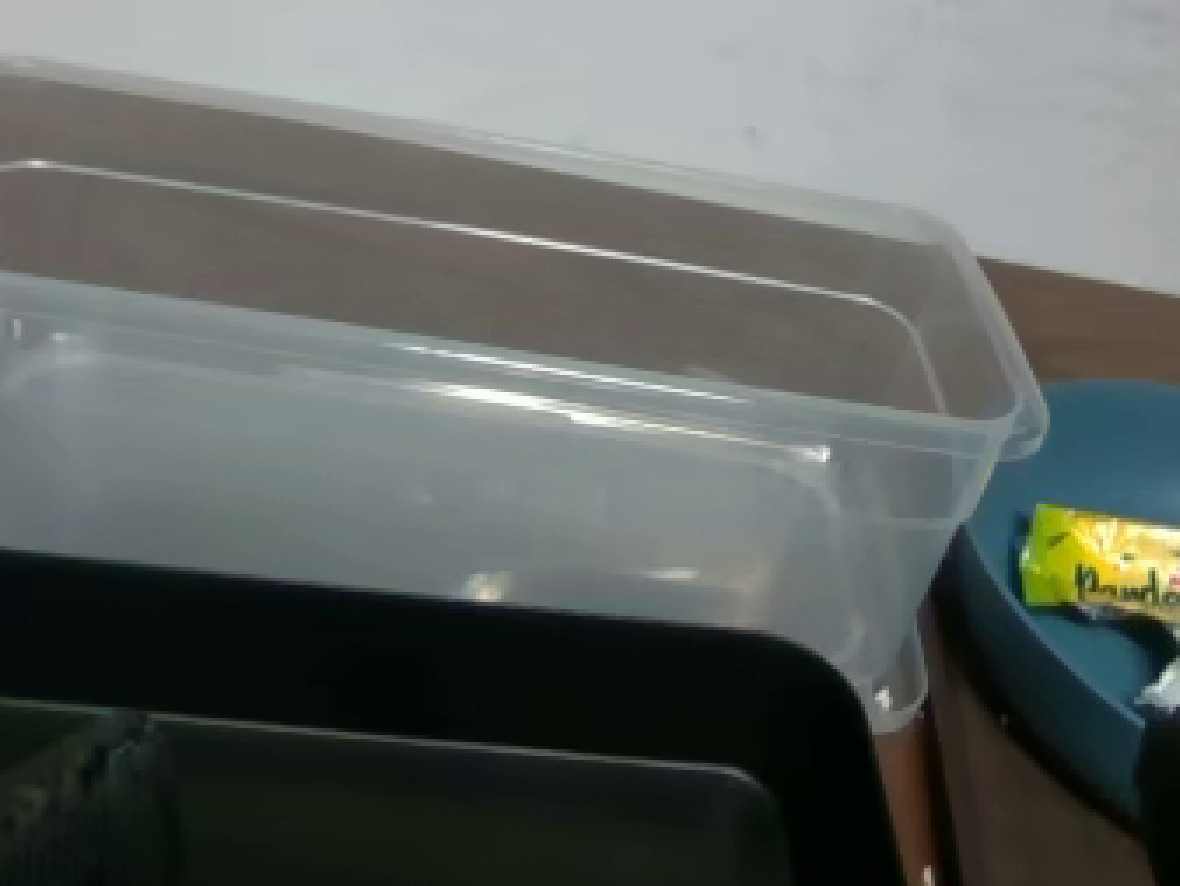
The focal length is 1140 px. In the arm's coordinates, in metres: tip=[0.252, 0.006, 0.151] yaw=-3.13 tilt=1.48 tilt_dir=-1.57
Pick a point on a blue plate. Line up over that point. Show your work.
Blue plate: pixel (1160, 453)
Spot straight below the gripper: below the image
Error right in the image ~ 0.216 m
Error up in the image ~ 0.278 m
Image right, in the arm's axes = (cos(yaw), sin(yaw)) = (cos(-3.13), sin(-3.13)) = (-1.000, -0.012)
Image up, in the arm's axes = (-sin(yaw), cos(yaw)) = (0.012, -1.000)
Move = error right * image right + error up * image up = 0.216 * (-1.000, -0.012) + 0.278 * (0.012, -1.000) = (-0.213, -0.281) m
New position = tip + move = (0.252, 0.006) + (-0.213, -0.281) = (0.039, -0.275) m
Distance to move = sqrt((-0.213)**2 + (-0.281)**2) = 0.353 m
Lined up before the move (within 0.02 m)? 0.353 >= 0.02, so no
